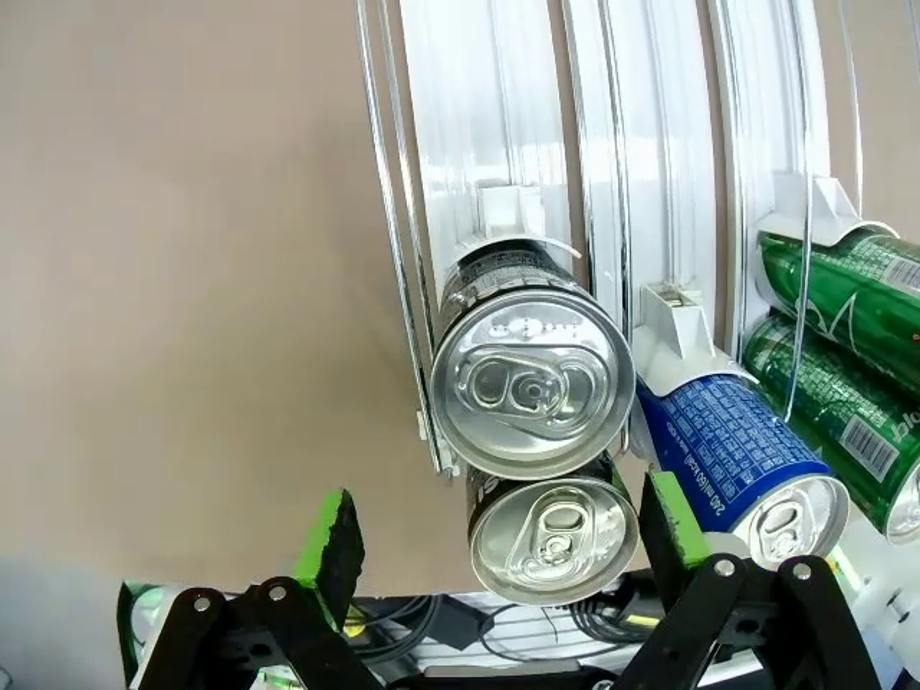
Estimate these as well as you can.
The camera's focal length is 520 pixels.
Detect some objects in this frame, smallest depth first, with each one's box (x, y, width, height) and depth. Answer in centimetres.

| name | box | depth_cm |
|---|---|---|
| blue soda can | [638, 375, 212, 194] | 13.7 |
| green soda can | [758, 229, 162, 168] | 14.9 |
| green soda can | [743, 315, 177, 230] | 15.2 |

